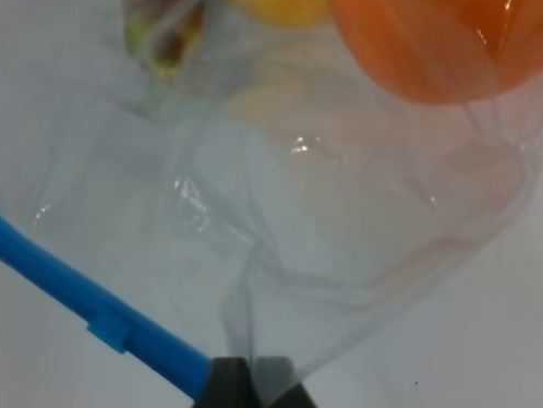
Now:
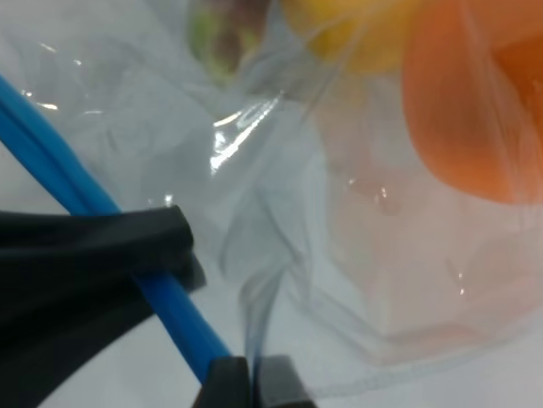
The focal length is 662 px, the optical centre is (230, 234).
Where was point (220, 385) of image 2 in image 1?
on the gripper
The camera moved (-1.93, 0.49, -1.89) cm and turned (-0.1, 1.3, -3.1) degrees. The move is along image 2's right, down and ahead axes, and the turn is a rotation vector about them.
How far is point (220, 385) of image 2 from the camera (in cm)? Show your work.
Match in image 1: it moves with the camera, so can't triangulate
Estimated depth: about 10.3 cm
